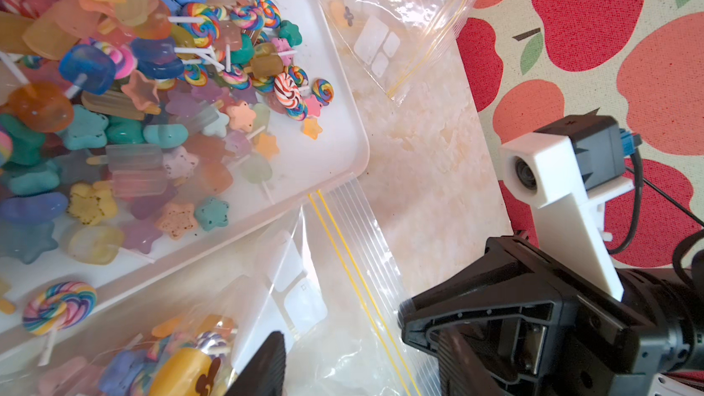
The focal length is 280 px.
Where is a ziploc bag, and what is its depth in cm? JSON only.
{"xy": [156, 389], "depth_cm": 13.2}
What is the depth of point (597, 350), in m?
0.130
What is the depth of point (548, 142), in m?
0.129
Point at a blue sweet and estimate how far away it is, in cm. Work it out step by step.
Pixel: (83, 135)
Edge pixels: (77, 149), (93, 112)
Size in pixels = √((93 − 77)² + (149 − 112)²) = 40 px
Physical size ≈ 2.1 cm
Distance from the camera = focal length × physical size ÷ size in pixels = 280 × 2.1 ÷ 40 = 14.7 cm
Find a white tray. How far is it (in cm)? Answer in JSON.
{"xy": [310, 165], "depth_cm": 27.5}
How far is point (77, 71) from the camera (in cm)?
14.6
